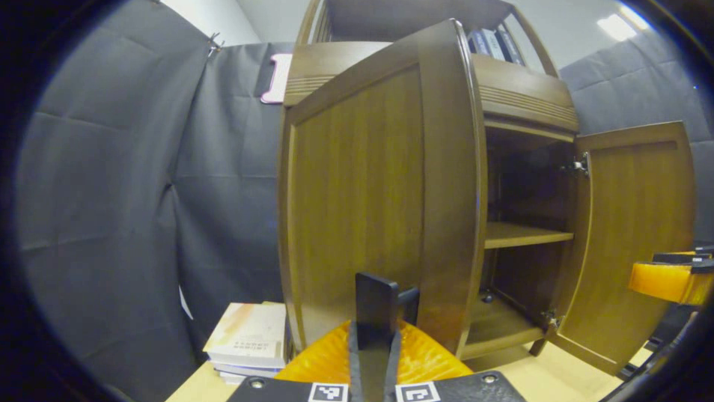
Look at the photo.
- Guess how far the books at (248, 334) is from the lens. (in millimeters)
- 446mm
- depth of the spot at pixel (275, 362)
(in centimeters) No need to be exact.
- 36cm
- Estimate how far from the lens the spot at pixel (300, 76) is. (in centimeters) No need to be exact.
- 35cm
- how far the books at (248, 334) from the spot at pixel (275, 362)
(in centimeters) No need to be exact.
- 12cm
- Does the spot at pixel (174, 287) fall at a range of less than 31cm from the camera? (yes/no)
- no
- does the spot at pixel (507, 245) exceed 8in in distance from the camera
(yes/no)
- yes
